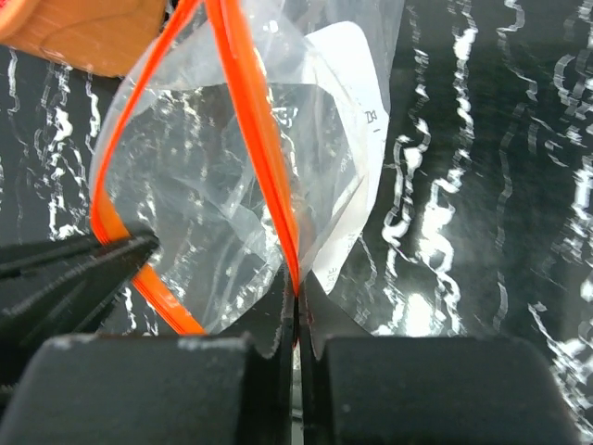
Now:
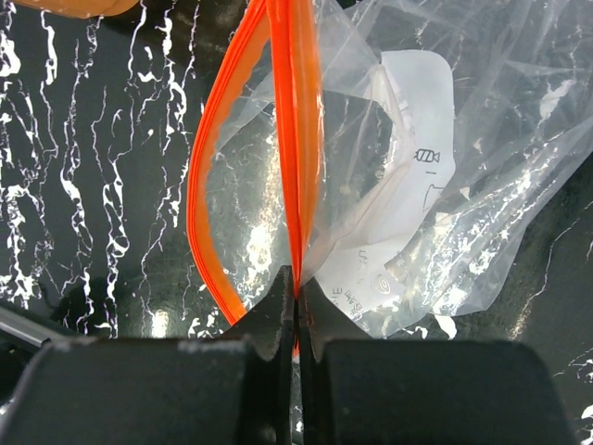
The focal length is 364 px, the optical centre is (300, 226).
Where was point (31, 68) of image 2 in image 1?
[79, 127]
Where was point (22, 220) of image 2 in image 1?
hidden
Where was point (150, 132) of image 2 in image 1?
[173, 150]
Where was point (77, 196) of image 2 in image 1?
hidden
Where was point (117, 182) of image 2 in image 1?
[149, 198]
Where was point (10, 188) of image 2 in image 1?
[61, 229]
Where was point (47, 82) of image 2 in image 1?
[91, 135]
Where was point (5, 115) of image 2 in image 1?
[58, 169]
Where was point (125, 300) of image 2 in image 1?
hidden
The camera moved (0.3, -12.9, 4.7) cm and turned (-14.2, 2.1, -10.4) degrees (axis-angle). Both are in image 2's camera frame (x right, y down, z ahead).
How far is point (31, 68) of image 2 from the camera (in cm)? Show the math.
Match in image 1: (79, 127)
Lens distortion: small
Without the rotation = (79, 127) rotated by (14.2, -2.1, 10.4) degrees = (65, -31)
Shift in y = -31 − 68 = -99 px
Pixels from centre = -31 − 226 = -257 px
Depth = (focal length × move down − pixels from centre × move ahead) ÷ shift = (364 × (-12.9) − (-257) × 4.7) ÷ (-99) = (-4695.6 − (-1207.9)) ÷ (-99) = -3487.7 ÷ (-99) = 35.2 cm
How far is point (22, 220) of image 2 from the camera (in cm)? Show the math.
Match in image 1: hidden, so can't triangulate
Depth ≈ 41.1 cm
